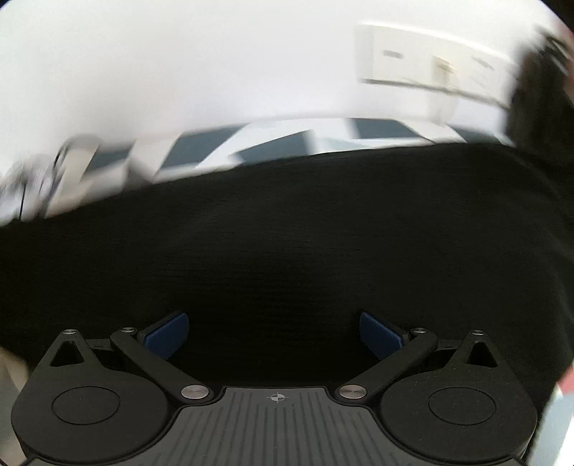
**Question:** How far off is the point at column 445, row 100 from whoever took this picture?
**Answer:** 342 millimeters

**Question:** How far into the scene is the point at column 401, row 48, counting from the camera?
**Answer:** 300 millimeters

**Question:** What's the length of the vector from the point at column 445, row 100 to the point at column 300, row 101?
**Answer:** 260 millimeters

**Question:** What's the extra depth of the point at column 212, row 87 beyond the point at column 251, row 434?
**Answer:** 332 millimeters

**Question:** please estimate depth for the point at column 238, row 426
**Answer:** 44 millimeters

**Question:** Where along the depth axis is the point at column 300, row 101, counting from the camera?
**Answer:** 408 millimeters

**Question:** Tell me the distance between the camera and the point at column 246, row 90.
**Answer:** 385 millimeters

